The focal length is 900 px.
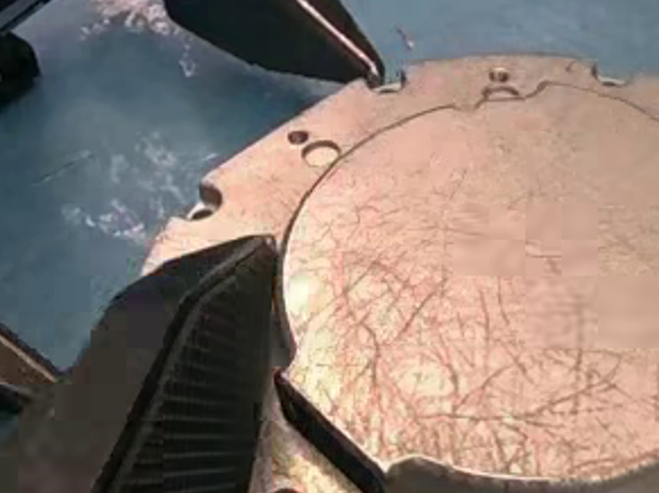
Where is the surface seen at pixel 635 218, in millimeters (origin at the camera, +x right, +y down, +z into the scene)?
(36, -3, 102)

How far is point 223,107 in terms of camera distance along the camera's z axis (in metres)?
0.18

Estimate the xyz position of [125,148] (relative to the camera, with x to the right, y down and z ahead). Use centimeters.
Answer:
(-3.9, -1.9, 17.7)

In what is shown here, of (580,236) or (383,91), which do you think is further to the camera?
(383,91)

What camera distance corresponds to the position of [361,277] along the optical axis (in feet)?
0.34

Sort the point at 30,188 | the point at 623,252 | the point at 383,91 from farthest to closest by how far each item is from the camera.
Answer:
1. the point at 30,188
2. the point at 383,91
3. the point at 623,252

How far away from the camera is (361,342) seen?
0.318 ft

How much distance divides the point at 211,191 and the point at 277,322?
0.03m

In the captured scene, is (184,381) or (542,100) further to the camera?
(542,100)

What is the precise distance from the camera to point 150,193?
170 mm

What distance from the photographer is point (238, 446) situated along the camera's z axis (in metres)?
0.09

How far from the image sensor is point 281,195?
0.12 metres

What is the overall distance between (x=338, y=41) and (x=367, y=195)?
0.162 feet

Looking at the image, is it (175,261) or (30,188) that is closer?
(175,261)

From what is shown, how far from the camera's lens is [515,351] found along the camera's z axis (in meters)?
0.09

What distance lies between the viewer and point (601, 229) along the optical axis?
0.10 meters

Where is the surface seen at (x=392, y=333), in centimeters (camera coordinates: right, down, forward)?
(0.7, 0.9, 9.7)

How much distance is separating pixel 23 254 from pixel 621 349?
11.1 cm

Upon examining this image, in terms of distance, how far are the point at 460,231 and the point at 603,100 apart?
0.03 metres

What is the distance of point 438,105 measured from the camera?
0.12 m

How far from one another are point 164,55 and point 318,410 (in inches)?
4.71

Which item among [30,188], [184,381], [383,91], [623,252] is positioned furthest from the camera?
[30,188]

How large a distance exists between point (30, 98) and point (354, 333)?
11.6 centimetres
